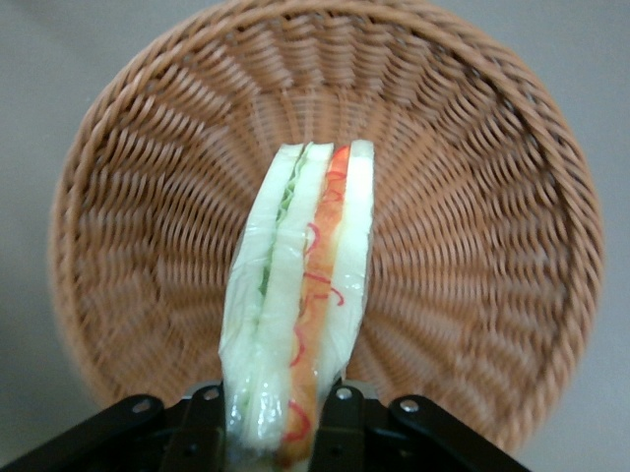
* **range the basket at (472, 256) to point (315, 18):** 16.3 cm.
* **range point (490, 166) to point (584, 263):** 7.1 cm.
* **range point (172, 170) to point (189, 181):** 1.2 cm.
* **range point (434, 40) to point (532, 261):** 13.2 cm.
